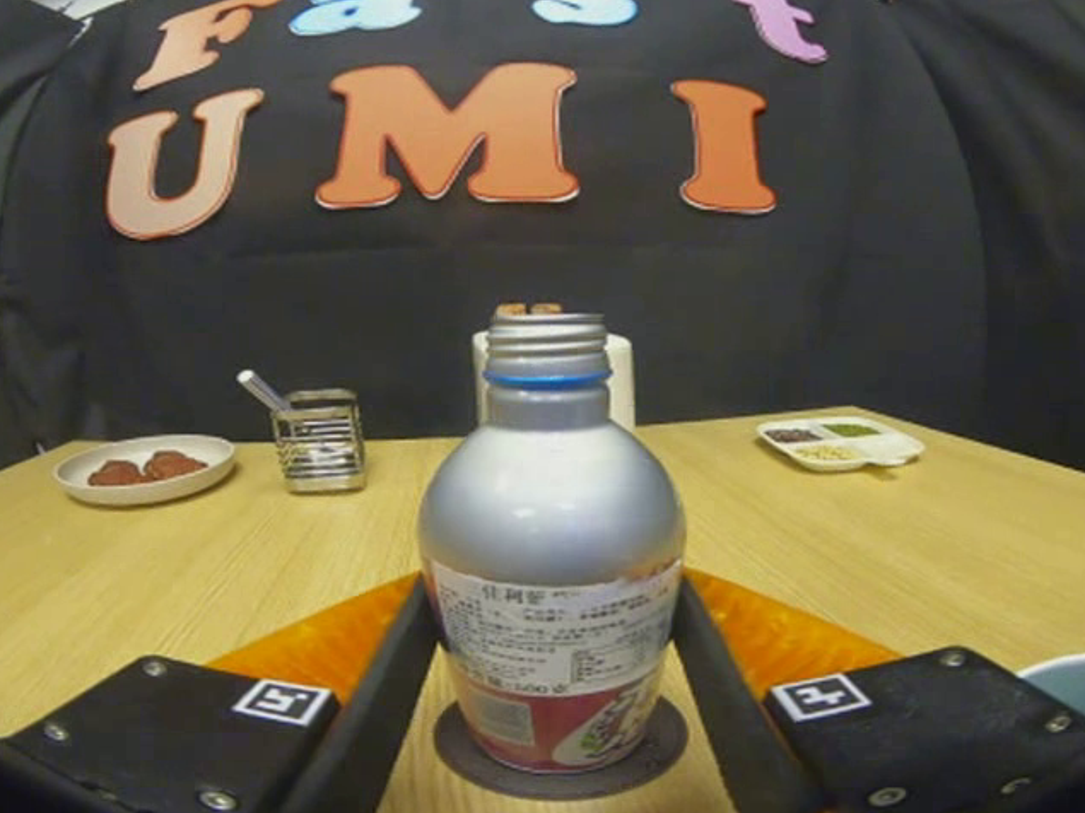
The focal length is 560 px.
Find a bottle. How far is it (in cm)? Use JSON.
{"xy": [551, 554], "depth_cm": 10.2}
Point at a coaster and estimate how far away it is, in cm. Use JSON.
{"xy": [559, 771], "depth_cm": 12.5}
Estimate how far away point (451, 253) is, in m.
0.708
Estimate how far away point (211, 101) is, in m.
0.625
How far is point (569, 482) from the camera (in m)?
0.108
